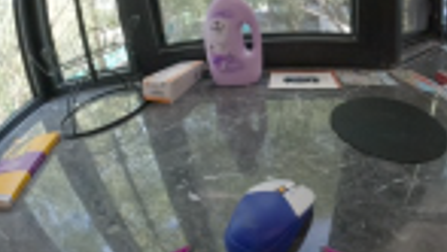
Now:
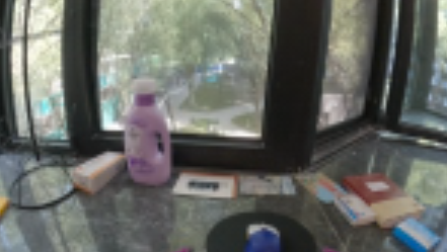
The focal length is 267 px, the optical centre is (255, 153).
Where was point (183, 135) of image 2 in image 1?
[271, 34]
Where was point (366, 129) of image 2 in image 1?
[433, 41]
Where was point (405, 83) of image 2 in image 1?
out of view
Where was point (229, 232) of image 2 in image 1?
[352, 113]
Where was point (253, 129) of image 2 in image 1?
[342, 24]
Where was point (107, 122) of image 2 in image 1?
[173, 37]
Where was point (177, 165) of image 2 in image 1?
[266, 65]
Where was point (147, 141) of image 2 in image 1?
[235, 33]
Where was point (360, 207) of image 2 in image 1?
out of view
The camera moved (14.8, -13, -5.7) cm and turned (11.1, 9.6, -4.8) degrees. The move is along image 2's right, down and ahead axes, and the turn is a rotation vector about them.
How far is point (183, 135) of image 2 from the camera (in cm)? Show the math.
In image 1: (271, 34)
Lens distortion: too large to triangulate
Depth ≈ 76.5 cm
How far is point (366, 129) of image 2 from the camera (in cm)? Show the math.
In image 1: (433, 41)
Lens distortion: too large to triangulate
Depth ≈ 122.1 cm
